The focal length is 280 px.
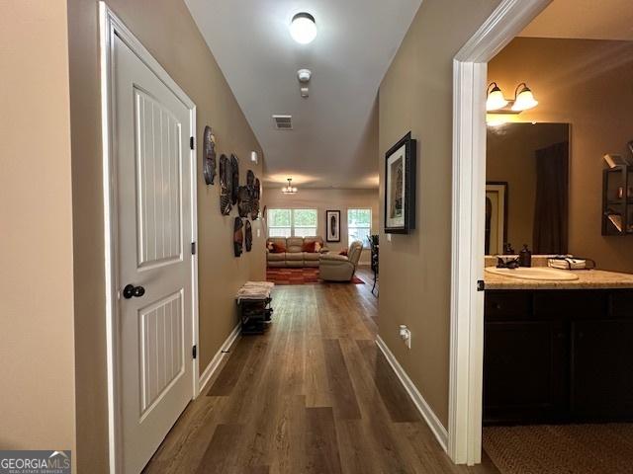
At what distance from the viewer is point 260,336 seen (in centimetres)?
308

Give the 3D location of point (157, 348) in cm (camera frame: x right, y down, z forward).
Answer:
(-84, 59, 145)

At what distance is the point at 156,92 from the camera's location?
1.44 meters

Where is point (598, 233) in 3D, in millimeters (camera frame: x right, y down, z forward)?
(2137, -26, 2082)

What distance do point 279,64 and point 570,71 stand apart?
2.27 metres

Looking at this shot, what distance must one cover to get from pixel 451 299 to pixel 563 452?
3.29ft

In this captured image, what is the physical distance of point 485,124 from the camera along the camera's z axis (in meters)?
1.32

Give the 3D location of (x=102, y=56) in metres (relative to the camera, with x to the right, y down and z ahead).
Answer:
(-0.82, -0.69, 1.05)

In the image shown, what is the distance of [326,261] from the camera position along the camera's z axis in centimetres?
635

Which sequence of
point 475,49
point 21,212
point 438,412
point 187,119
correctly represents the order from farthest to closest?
point 187,119 → point 438,412 → point 475,49 → point 21,212

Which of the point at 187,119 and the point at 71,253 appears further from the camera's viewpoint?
the point at 187,119

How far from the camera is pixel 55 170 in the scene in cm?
93

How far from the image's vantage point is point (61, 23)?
912mm

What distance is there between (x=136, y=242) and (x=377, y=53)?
7.43 feet

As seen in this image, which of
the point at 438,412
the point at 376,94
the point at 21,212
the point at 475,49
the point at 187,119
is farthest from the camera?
the point at 376,94

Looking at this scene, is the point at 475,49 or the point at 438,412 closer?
the point at 475,49

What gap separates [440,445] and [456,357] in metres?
0.53

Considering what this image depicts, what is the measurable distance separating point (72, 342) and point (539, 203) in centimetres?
290

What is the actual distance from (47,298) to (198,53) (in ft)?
6.16

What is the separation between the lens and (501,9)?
1.03 meters

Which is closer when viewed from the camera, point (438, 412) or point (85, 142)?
point (85, 142)

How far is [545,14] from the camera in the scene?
166cm

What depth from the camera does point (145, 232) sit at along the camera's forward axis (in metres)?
1.35
